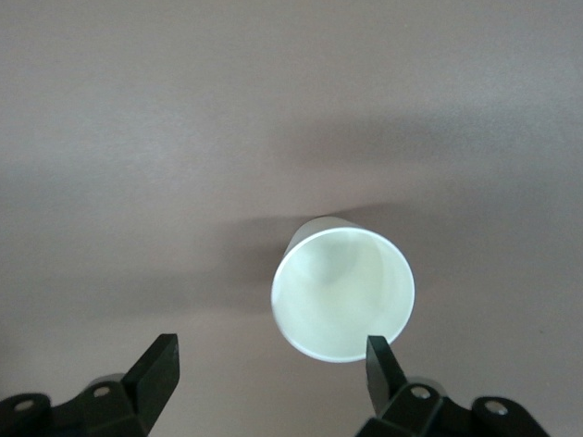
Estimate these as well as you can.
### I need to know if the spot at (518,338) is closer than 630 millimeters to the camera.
yep

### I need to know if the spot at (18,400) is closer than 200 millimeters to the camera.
yep

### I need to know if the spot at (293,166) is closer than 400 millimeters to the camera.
yep

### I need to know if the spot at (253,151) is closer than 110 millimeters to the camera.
nope

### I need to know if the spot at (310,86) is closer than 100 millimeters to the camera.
nope

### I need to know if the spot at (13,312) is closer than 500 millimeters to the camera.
yep

